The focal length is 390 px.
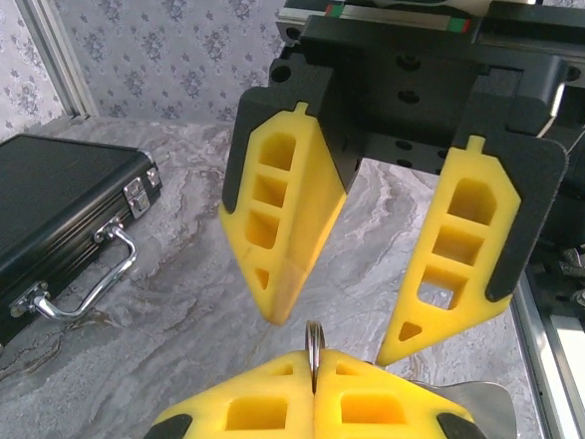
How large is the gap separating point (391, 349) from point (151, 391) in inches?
9.50

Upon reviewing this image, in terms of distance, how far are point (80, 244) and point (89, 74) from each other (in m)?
0.521

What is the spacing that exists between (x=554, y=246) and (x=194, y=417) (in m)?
0.389

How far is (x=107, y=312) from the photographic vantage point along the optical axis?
0.347m

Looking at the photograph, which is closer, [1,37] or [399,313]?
[399,313]

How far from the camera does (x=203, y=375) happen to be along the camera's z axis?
29.2 cm

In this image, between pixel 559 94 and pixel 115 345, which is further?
pixel 115 345

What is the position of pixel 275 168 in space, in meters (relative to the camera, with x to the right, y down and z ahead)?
(-0.005, -0.016, 0.125)

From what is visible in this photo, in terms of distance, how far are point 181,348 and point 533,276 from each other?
12.14 inches

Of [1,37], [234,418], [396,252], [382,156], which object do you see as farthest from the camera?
[1,37]

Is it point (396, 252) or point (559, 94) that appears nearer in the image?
point (559, 94)

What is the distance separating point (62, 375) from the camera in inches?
11.84

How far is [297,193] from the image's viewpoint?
0.113 m

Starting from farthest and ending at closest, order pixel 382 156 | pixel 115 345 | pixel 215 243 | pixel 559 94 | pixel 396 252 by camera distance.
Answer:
pixel 215 243 → pixel 396 252 → pixel 115 345 → pixel 382 156 → pixel 559 94

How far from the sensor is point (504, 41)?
0.334 feet

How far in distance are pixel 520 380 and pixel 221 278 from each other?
25.8 centimetres

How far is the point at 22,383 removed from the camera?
11.72 inches

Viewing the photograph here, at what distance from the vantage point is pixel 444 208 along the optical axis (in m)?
0.097

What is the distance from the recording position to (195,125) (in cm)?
64.8

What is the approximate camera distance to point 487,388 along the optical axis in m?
0.261

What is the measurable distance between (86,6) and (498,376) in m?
0.795

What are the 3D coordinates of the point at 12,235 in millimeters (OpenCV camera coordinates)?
(-238, 14, 338)

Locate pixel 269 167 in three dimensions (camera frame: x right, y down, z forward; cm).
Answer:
(-0.7, -1.5, 11.6)
